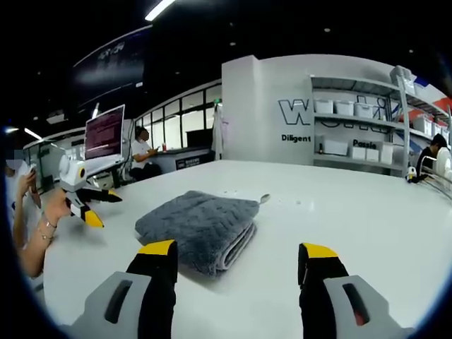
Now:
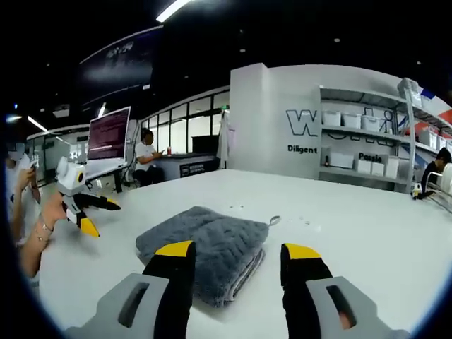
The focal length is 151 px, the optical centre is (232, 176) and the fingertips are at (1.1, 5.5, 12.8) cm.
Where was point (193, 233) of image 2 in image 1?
[188, 212]
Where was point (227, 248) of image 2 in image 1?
[219, 222]
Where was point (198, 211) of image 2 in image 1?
[193, 195]
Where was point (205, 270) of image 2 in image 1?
[199, 241]
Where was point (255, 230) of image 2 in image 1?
[246, 206]
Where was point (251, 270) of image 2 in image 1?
[243, 241]
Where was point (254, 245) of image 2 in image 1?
[245, 219]
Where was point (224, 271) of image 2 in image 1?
[216, 240]
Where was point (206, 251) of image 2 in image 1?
[200, 225]
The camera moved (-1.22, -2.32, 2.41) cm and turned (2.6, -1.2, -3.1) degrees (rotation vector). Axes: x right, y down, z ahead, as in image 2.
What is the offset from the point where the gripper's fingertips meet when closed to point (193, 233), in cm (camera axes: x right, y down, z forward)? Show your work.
Same point in image 1: (188, 212)
Lens distortion: too large to triangulate
Estimated depth ≈ 23.2 cm
Right of the camera ≈ -6.6 cm
Down from the camera ≈ 9.4 cm
Offset = (right, down, depth) − fingertips = (-6.6, 9.4, 23.2) − (1.1, 5.5, 12.8) = (-7.7, 3.9, 10.4) cm
Between the fingers? no
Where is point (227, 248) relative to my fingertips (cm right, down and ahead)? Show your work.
Same point in image 1: (219, 222)
Lens distortion: too large to triangulate
Estimated depth ≈ 19.2 cm
Right of the camera ≈ -0.7 cm
Down from the camera ≈ 10.0 cm
Offset = (right, down, depth) − fingertips = (-0.7, 10.0, 19.2) − (1.1, 5.5, 12.8) = (-1.8, 4.5, 6.4) cm
Between the fingers? no
